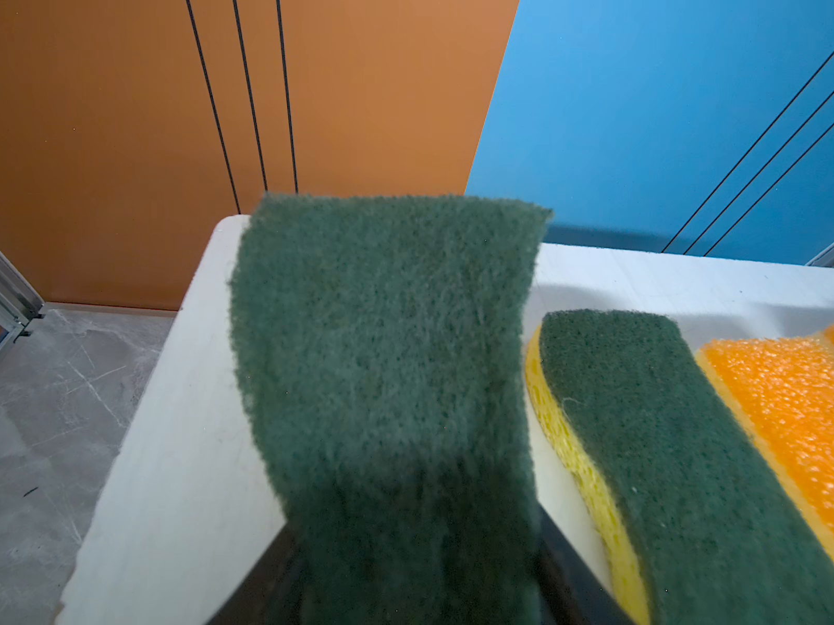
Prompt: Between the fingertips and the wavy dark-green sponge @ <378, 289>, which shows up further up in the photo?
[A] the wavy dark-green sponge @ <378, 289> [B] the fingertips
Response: [A]

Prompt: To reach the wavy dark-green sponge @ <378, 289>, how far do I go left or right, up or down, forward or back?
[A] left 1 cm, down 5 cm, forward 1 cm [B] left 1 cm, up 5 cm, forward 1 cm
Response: [B]

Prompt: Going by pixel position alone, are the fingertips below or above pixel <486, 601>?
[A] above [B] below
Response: [A]

